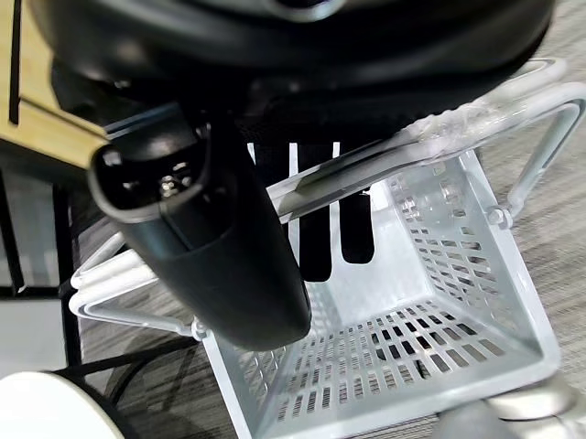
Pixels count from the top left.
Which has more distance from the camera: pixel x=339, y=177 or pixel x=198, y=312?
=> pixel x=339, y=177
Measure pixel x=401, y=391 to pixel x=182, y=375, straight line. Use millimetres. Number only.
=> 722
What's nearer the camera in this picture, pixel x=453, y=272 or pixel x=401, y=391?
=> pixel x=401, y=391
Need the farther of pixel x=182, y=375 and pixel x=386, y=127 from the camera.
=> pixel x=182, y=375
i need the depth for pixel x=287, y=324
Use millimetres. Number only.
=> 81
